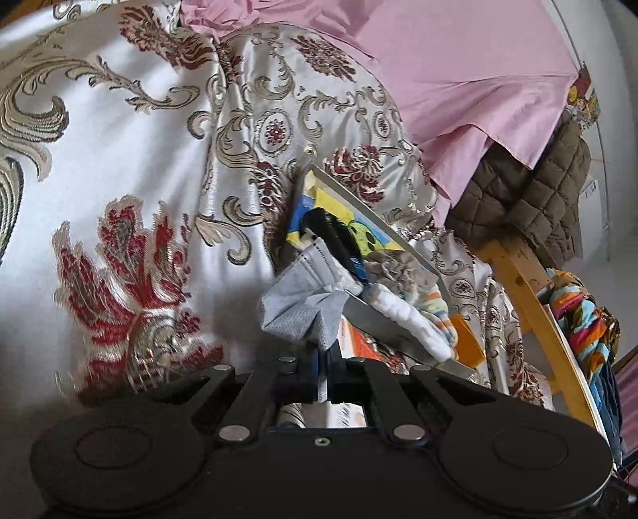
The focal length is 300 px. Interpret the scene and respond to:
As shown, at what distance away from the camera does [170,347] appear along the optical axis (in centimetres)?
12.5

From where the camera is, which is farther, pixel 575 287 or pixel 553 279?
pixel 553 279

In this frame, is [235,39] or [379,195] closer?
[235,39]

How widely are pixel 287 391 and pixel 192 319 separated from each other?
0.100 meters

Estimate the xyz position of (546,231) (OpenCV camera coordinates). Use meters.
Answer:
(0.650, -0.127, 0.683)

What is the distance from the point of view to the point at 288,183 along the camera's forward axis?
1.341ft

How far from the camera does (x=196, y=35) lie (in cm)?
27.1

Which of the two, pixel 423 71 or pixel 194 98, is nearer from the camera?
pixel 194 98

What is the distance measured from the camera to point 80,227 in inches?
3.55

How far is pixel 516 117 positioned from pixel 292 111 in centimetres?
75.2

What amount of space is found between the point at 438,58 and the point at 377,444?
1.147 meters

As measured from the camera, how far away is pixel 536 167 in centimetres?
71.9

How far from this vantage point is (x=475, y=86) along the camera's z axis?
2.709 ft

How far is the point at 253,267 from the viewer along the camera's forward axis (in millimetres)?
230

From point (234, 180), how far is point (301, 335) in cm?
19.9

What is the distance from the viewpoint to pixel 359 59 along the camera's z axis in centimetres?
59.5

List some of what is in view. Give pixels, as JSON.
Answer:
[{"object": "grey face mask", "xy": [303, 304]}]

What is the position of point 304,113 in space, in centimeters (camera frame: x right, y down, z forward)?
(-3.0, -26.9, 44.6)
